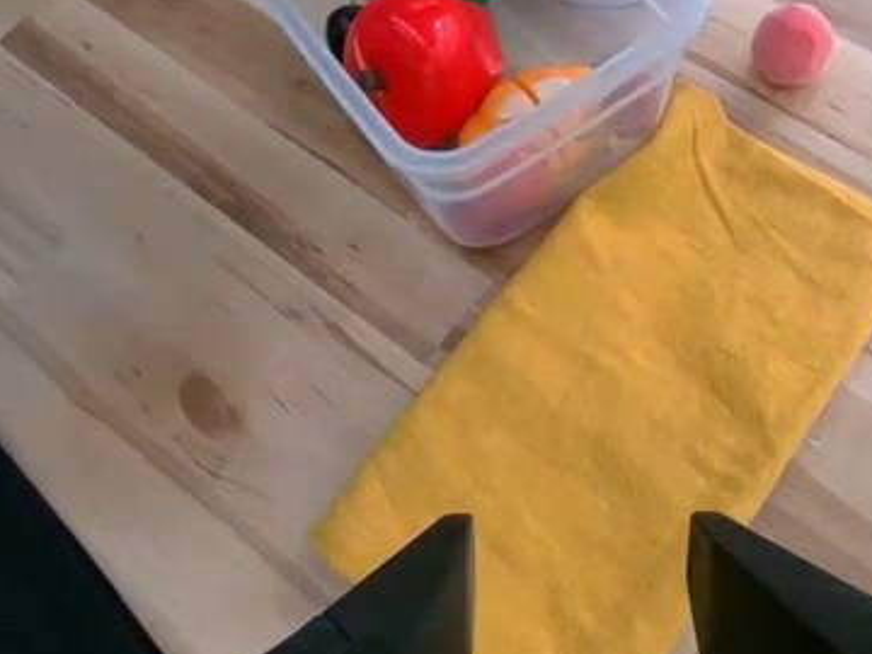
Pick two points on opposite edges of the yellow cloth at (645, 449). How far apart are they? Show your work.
Real size ~ 11.6 cm
Edges: (473, 334), (743, 515)
Size in the image = sqrt((743 - 473)**2 + (515 - 334)**2) = 325 px
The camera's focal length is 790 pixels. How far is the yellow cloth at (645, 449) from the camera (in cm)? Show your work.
Depth = focal length * real size / size in the image = 790 * 11.6 / 325 = 28.2 cm
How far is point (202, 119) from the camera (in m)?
0.352
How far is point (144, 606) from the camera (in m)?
0.287
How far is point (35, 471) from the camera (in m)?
0.307
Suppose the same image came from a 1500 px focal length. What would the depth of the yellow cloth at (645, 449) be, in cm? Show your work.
Depth = focal length * real size / size in the image = 1500 * 11.6 / 325 = 53.5 cm
